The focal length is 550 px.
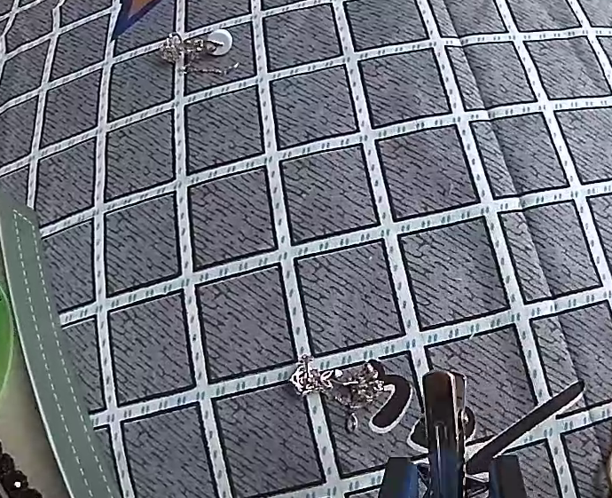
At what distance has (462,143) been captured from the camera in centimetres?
21.9

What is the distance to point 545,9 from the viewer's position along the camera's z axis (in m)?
0.246

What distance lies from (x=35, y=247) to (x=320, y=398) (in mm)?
142

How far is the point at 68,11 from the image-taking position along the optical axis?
0.951 ft

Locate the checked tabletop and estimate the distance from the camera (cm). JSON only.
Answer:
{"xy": [450, 168], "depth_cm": 21.6}

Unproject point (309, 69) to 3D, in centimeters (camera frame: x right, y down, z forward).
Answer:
(-0.2, -8.2, 24.5)

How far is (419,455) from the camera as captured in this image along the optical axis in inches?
7.03

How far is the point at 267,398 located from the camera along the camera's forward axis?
194 millimetres

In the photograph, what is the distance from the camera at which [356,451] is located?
0.183 metres

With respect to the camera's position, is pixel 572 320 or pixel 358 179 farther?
pixel 358 179

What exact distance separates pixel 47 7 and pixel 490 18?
264mm

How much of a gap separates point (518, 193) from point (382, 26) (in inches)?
4.23

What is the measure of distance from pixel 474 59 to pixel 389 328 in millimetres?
132

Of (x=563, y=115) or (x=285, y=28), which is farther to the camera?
(x=285, y=28)

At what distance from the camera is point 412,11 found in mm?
251

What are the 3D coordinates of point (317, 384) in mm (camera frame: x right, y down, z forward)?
(4, 48, 191)

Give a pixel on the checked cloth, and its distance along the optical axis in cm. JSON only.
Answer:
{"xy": [535, 168], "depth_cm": 21.2}

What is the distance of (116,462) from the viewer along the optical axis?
195mm

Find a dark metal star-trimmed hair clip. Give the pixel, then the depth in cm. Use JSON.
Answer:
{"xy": [450, 490], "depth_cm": 11.1}
